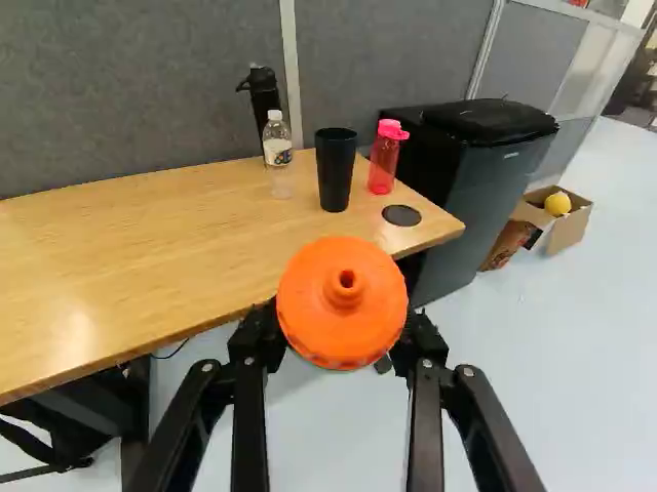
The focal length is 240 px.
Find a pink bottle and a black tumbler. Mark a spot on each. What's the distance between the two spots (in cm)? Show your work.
Pink bottle: pixel (385, 156), depth ≈ 57.5 cm
Black tumbler: pixel (337, 168), depth ≈ 49.8 cm
Difference in the image plane ≈ 12.7 cm
Depth difference = 57.5 − 49.8 = 7.7 cm
Total distance = √(difference in the image plane² + depth difference²) = √(12.7² + 7.7²) = 14.9 cm
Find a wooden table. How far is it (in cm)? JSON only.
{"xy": [134, 257], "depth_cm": 45.5}
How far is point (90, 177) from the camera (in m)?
0.67
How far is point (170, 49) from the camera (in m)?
0.59
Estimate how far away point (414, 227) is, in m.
0.54
